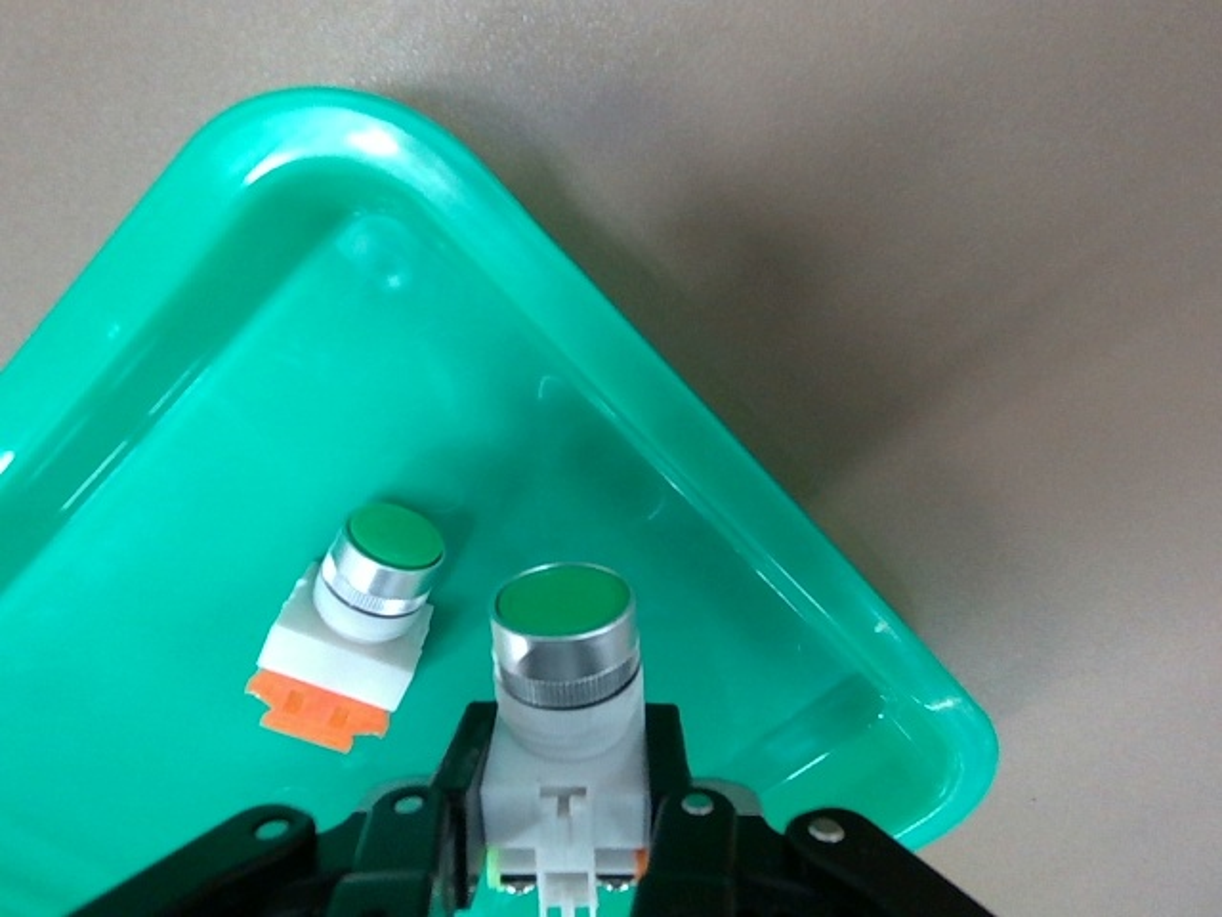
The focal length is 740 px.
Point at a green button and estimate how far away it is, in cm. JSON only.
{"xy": [396, 535], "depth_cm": 19.0}
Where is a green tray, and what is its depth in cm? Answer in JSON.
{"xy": [329, 319], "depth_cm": 17.8}
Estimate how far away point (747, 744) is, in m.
0.25
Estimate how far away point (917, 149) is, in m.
0.17
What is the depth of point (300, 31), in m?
0.15
